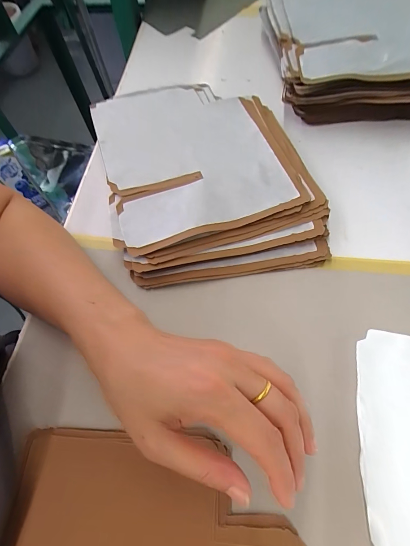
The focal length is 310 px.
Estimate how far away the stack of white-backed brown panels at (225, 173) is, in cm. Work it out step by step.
Endpoints: (110, 224), (324, 194)
True size ≈ 25.0 cm
Size in pixels = √((324 − 110)² + (224 − 194)²) = 216 px
Depth = focal length × true size ÷ size in pixels = 310 × 25.0 ÷ 216 = 35.9 cm
